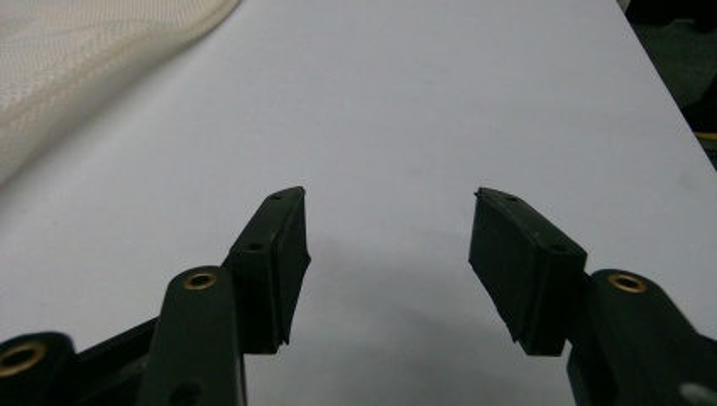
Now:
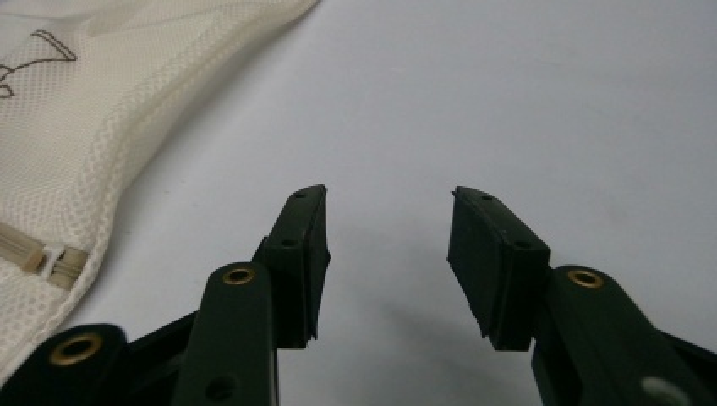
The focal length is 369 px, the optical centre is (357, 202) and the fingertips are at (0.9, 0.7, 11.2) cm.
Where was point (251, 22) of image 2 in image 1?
[137, 39]
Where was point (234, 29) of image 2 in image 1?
[115, 44]
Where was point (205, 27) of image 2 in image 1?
[83, 42]
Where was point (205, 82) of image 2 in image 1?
[81, 96]
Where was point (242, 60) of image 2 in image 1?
[130, 76]
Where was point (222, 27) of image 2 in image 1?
[102, 42]
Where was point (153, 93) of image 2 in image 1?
[8, 105]
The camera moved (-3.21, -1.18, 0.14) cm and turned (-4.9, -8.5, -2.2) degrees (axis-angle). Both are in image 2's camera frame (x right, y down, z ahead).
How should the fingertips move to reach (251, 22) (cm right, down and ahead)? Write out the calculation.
Same point in image 1: (137, 39)
Lens distortion: small
Without the rotation = (137, 39) rotated by (4.9, 8.5, 2.2) degrees = (205, 6)
Shift in x = 205 - 251 = -46 px
Pixels from centre = 205 - 357 = -152 px
Depth = (focal length * move right - pixels from centre * move ahead) / shift = (369 * (-3.21) - (-152) * 0.14) / (-46) = (-1184.49 - (-21.28)) / (-46) = -1163.21 / (-46) = 25.3 cm
Right of the camera ≈ -7.4 cm
Down from the camera ≈ -12.4 cm
From the fingertips = (right, down, depth) - fingertips = (-7.4, -12.4, 25.3) - (0.9, 0.7, 11.2) = (-8.3, -13.1, 14.1) cm
Between the fingers? no
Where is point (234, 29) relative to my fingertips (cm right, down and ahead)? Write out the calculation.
Same point in image 1: (115, 44)
Lens distortion: small
Without the rotation = (115, 44) rotated by (4.9, 8.5, 2.2) degrees = (185, 12)
Shift in x = 185 - 234 = -49 px
Pixels from centre = 185 - 357 = -172 px
Depth = (focal length * move right - pixels from centre * move ahead) / shift = (369 * (-3.21) - (-172) * 0.14) / (-49) = (-1184.49 - (-24.08)) / (-49) = -1160.41 / (-49) = 23.7 cm
Right of the camera = (x - centre x) * depth / focal length = (234 - 357) * 23.7 / 369 = -7.9 cm
Down from the camera = (y - centre y) * depth / focal length = (29 - 202) * 23.7 / 369 = -11.1 cm
From the fingertips = (right, down, depth) - fingertips = (-7.9, -11.1, 23.7) - (0.9, 0.7, 11.2) = (-8.8, -11.8, 12.5) cm
Between the fingers? no
